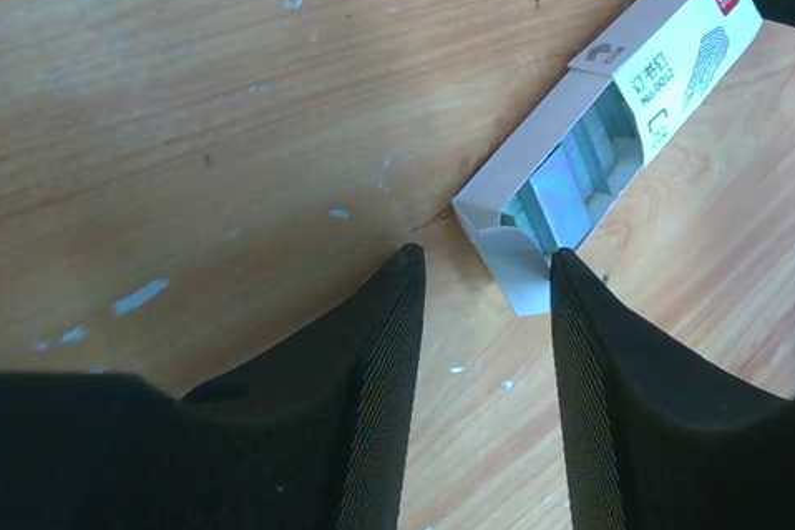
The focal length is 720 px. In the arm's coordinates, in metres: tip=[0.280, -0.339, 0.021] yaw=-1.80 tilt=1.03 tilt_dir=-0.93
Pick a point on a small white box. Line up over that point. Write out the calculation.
Small white box: at (535, 201)
Where the gripper would land: (471, 253)
Gap right in the picture ≈ 0.015 m
Gap up in the picture ≈ 0.010 m
Picture right, in the arm's axes = (cos(yaw), sin(yaw)) = (cos(-1.80), sin(-1.80)) = (-0.227, -0.974)
Picture up, in the arm's axes = (-sin(yaw), cos(yaw)) = (0.974, -0.227)
Move = gap right × picture right + gap up × picture up = 0.015 × (-0.227, -0.974) + 0.010 × (0.974, -0.227) = (0.006, -0.017) m
Goal = tip + move = (0.280, -0.339) + (0.006, -0.017) = (0.286, -0.356) m
Distance to move = √(0.006² + (-0.017)²) = 0.018 m
Already lined up (within 0.02 m)? 0.018 < 0.02, so yes
